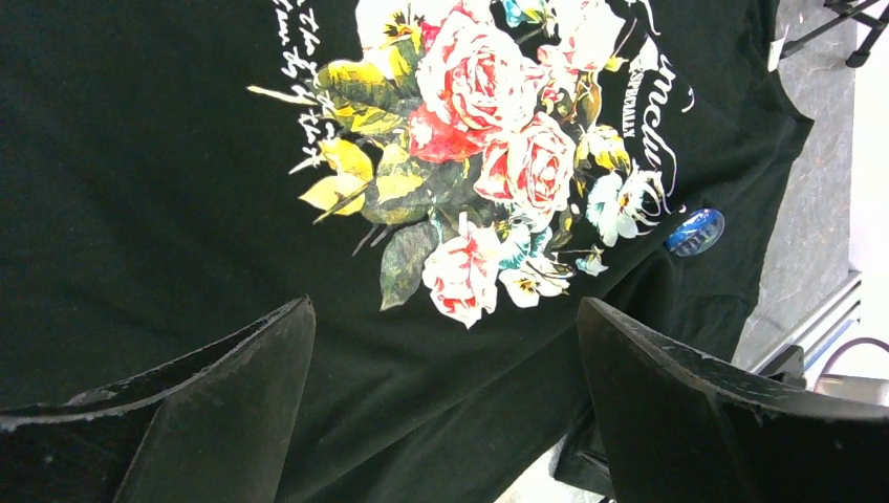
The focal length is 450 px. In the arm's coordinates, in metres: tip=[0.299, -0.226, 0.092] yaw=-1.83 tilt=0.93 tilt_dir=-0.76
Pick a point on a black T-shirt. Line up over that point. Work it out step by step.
Black T-shirt: pixel (504, 136)
Spot straight below the gripper: (355, 278)
Error right in the picture: about 0.091 m
Error up in the picture: about 0.073 m
Picture right, in the arm's axes = (cos(yaw), sin(yaw)) = (cos(-1.83), sin(-1.83)) = (-0.256, -0.967)
Picture up, in the arm's axes = (-sin(yaw), cos(yaw)) = (0.967, -0.256)
Move = error right * picture right + error up * picture up = 0.091 * (-0.256, -0.967) + 0.073 * (0.967, -0.256) = (0.047, -0.107) m
Goal = tip + move = (0.299, -0.226) + (0.047, -0.107) = (0.346, -0.333) m
Length of the move = sqrt(0.047^2 + (-0.107)^2) = 0.117 m
Already lined up (within 0.02 m)? 0.117 >= 0.02, so no
